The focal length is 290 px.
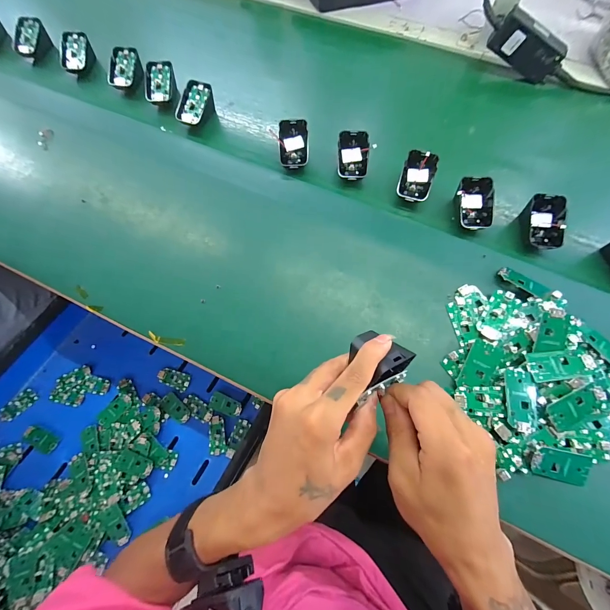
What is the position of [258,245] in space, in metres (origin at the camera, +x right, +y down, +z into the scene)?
(-0.064, -0.082, 0.408)

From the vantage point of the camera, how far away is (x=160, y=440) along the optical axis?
532 mm

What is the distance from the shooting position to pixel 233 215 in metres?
0.425

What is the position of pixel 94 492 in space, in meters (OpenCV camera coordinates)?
(-0.358, 0.319, 0.497)

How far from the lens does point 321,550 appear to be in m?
0.386

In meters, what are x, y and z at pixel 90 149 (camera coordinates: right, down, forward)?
(-0.346, -0.250, 0.476)

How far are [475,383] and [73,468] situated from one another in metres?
0.660

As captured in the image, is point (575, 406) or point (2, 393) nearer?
point (575, 406)

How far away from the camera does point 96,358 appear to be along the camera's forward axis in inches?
23.58

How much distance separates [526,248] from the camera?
0.406 m

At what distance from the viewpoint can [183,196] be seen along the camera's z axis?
0.439 m

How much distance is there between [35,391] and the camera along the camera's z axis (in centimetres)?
56.5

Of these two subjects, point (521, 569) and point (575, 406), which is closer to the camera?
point (575, 406)

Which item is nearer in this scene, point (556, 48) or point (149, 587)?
point (149, 587)

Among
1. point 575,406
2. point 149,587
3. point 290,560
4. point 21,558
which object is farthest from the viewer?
point 21,558

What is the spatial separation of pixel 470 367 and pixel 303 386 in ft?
0.719

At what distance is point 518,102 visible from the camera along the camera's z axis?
0.544m

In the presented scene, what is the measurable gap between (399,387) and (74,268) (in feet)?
1.439

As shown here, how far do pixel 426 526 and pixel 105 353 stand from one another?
0.639 meters

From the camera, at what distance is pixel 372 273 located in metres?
0.384

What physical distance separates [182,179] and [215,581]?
1.589ft

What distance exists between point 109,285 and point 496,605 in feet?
1.582

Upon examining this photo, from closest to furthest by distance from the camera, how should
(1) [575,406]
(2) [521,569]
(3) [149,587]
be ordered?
(3) [149,587] < (1) [575,406] < (2) [521,569]
